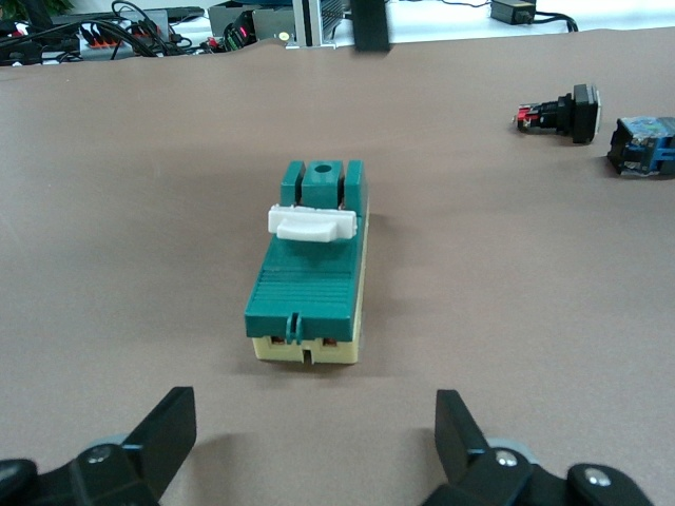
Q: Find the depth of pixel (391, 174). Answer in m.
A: Its depth is about 0.310m.
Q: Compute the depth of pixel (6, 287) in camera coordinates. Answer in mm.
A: I'd estimate 231mm.
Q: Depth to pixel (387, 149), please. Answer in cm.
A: Looks like 34.6cm.
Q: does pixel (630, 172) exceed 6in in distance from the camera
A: Yes.
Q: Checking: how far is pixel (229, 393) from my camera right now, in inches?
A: Roughly 6.6in.
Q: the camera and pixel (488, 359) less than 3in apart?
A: No.
